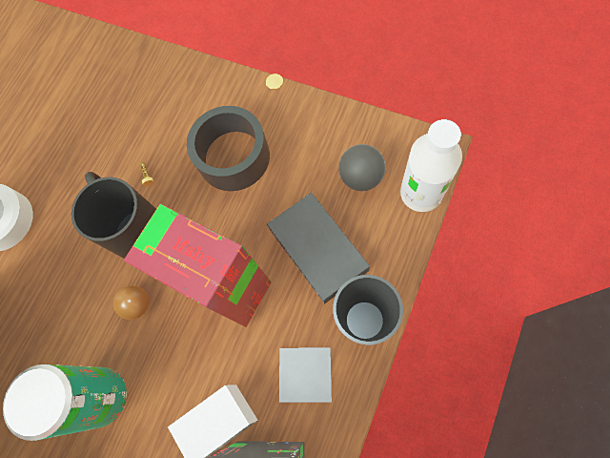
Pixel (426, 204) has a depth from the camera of 0.558 m.
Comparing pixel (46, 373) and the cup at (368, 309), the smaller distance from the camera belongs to pixel (46, 373).
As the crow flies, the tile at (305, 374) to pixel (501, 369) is 0.968 m.
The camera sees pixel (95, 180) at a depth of 0.521 m.
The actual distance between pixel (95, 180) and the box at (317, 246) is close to 0.258 m.
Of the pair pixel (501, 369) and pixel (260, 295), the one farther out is pixel (501, 369).
